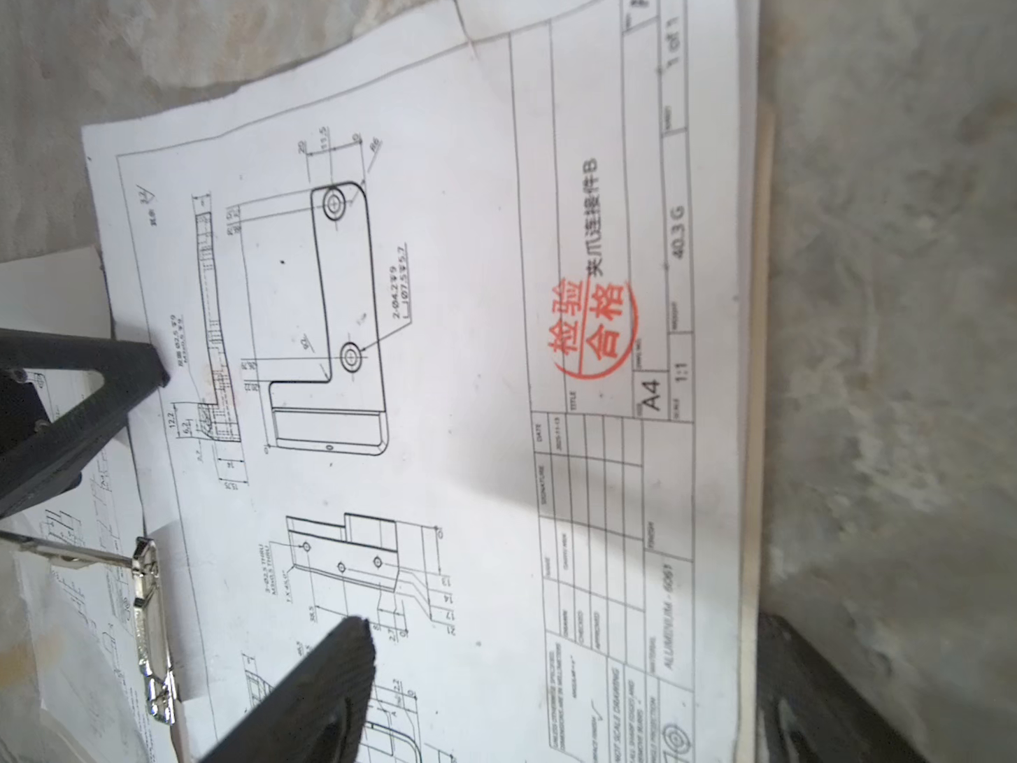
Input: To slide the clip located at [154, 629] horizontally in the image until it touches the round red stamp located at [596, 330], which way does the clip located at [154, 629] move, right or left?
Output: Right
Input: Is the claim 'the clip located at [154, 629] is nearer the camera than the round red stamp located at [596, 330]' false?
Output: Yes
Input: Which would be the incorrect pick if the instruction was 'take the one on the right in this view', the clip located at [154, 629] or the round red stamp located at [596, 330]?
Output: The clip
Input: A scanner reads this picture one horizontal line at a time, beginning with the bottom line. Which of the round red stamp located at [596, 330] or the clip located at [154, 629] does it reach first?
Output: The clip
